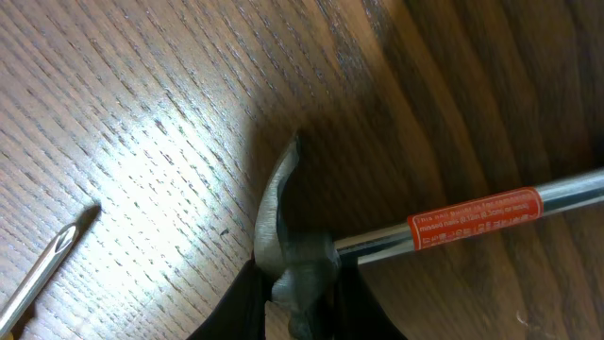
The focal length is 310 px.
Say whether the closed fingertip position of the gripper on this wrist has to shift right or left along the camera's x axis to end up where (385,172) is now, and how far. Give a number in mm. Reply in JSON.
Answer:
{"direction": "right", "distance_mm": 24}

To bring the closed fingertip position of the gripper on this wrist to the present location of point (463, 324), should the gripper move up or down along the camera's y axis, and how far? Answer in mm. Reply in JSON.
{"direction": "down", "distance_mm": 22}

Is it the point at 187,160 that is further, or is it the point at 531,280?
the point at 531,280

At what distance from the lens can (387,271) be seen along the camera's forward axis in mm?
100

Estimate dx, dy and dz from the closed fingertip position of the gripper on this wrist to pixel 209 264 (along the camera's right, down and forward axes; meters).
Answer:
(-0.029, -0.004, 0.001)

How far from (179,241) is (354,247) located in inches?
2.06

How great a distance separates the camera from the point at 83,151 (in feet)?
0.268

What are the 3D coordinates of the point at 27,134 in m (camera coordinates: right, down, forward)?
(-0.073, -0.009, 0.080)

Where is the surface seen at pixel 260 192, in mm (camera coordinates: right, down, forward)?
(-12, 6, 88)

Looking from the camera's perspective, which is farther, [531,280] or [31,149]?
[531,280]

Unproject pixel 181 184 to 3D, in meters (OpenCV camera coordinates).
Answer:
(-0.035, 0.004, 0.087)

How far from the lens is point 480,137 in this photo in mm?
86

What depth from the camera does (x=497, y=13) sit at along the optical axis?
7.5cm

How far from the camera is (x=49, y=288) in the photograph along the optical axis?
0.097 m

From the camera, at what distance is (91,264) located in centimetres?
9.4

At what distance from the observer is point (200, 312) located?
0.337 ft

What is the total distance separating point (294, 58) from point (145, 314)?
0.095 meters

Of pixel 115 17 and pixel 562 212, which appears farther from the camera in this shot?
pixel 562 212

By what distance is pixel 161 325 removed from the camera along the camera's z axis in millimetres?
104

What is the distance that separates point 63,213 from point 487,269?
0.134 metres

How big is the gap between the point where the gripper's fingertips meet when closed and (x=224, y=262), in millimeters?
25

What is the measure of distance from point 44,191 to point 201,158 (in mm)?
46

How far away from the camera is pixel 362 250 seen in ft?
0.283

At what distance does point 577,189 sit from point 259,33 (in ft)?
0.320

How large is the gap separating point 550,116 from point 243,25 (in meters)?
0.087
